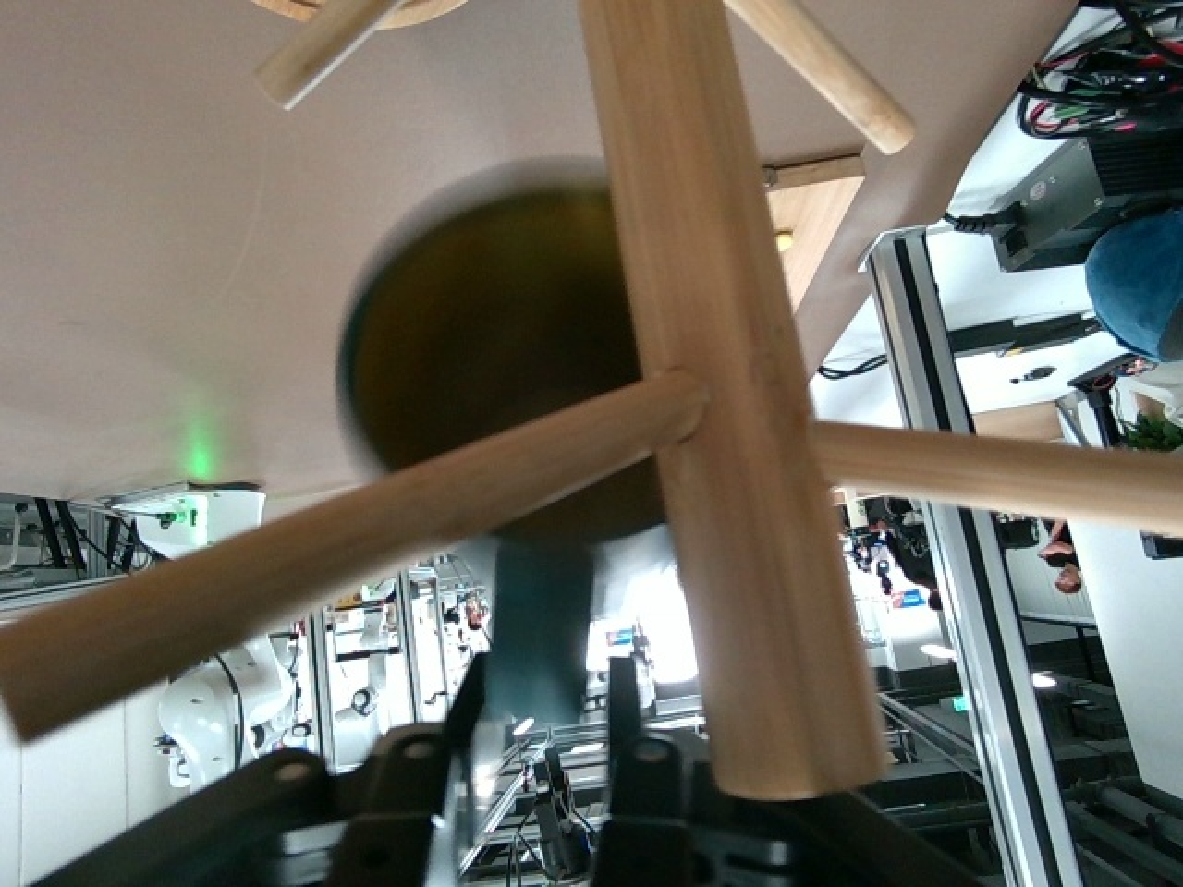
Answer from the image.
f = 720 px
[request] open gripper how much for the handle? [centimeters] Leave out the unit.
[reply] 1.8
[request] Estimate the true distance between the handle at (x=536, y=612) and the peg at (x=372, y=536). [centimeters] Leave out the unit.
[reply] 6.0
[request] How far off is the handle from whoever took this picture? [centimeters] Leave out the unit.
[reply] 13.0
